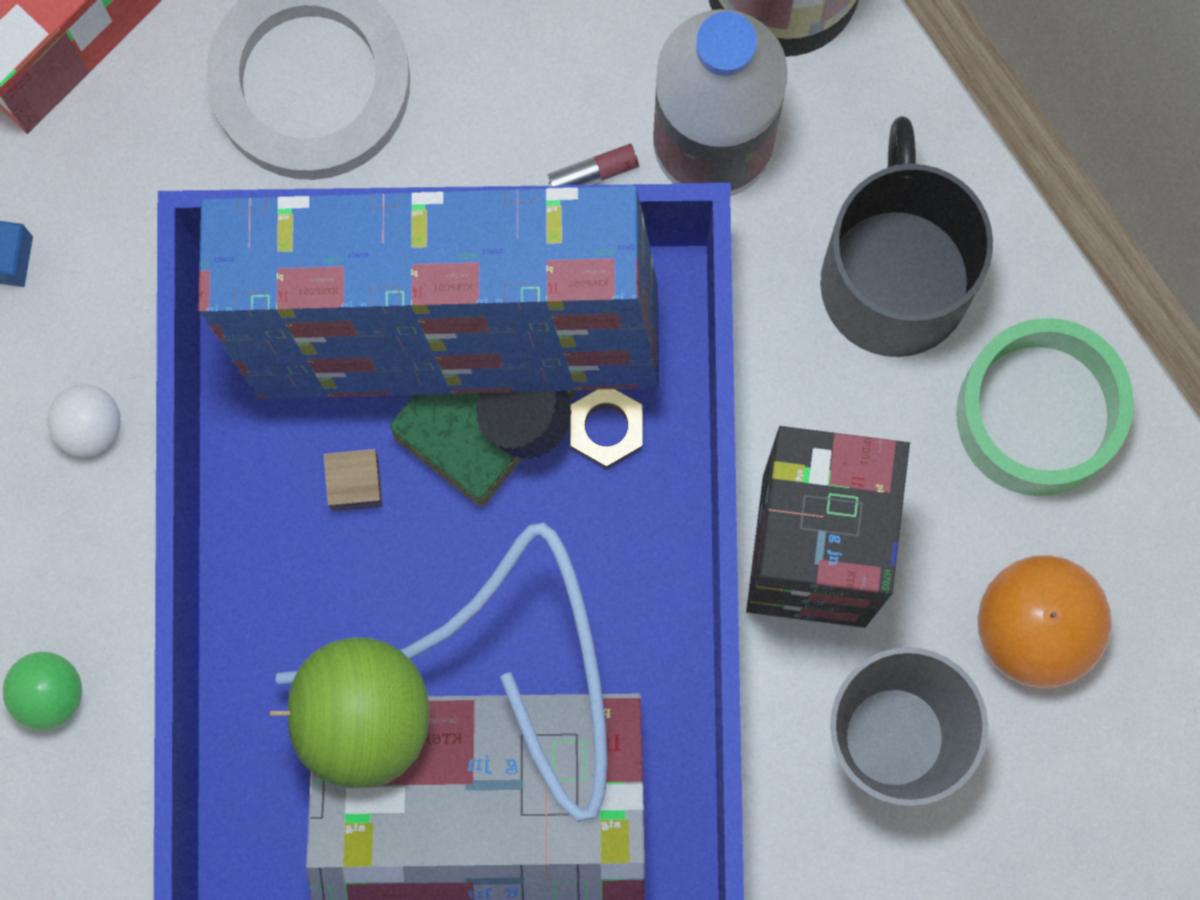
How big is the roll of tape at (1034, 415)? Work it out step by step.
Real size ~ 9.7 cm
Edge pixels: (980, 470), (1107, 342)
Apparent size = sqrt((1107 - 980)**2 + (470 - 342)**2) = 180 px
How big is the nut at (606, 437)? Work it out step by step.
Real size ~ 4.4 cm
Edge pixels: (606, 389), (606, 469)
Apparent size = 469 - 389 = 80 px
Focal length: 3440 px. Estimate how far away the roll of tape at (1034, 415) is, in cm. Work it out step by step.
Depth = focal length * real size / apparent size = 3440 * 9.7 / 180 = 185.4 cm
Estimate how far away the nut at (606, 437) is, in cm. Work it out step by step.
Depth = focal length * real size / apparent size = 3440 * 4.4 / 80 = 189.2 cm
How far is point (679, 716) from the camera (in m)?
1.879
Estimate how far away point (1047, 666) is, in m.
1.829
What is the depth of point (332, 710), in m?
1.743
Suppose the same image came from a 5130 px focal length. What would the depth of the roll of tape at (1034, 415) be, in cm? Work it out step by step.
Depth = focal length * real size / apparent size = 5130 * 9.7 / 180 = 276.4 cm
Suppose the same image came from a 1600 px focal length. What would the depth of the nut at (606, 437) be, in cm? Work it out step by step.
Depth = focal length * real size / apparent size = 1600 * 4.4 / 80 = 88.0 cm
